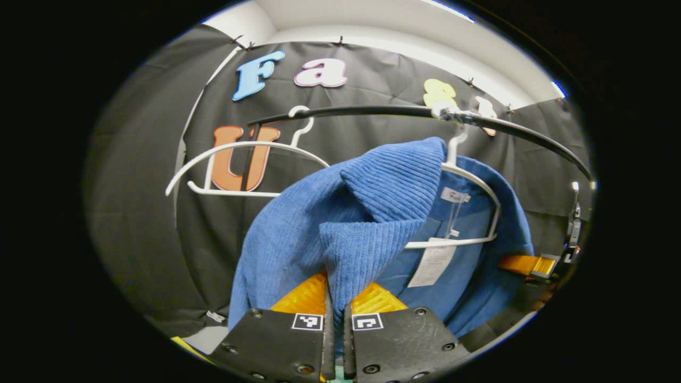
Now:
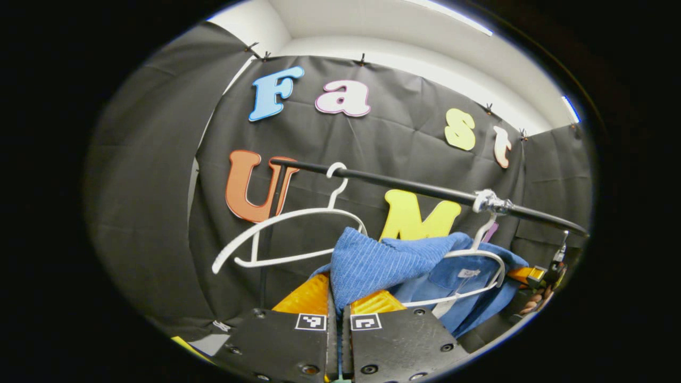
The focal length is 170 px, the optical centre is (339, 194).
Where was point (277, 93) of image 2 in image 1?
[259, 74]
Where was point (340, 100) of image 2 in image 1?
[318, 74]
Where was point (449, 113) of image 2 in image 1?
[428, 82]
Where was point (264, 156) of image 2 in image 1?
[245, 129]
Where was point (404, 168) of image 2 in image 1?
[383, 130]
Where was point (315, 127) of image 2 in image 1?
[294, 99]
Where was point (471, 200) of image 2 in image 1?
[428, 110]
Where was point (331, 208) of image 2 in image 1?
[293, 146]
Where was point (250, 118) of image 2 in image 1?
[233, 98]
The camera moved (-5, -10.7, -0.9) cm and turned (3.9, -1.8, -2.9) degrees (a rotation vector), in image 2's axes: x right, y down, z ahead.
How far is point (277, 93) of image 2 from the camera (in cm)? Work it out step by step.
Match in image 1: (259, 74)
Lens distortion: too large to triangulate
Depth ~ 60.3 cm
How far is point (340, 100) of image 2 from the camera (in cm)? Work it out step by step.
Match in image 1: (318, 74)
Lens distortion: too large to triangulate
Depth ~ 62.3 cm
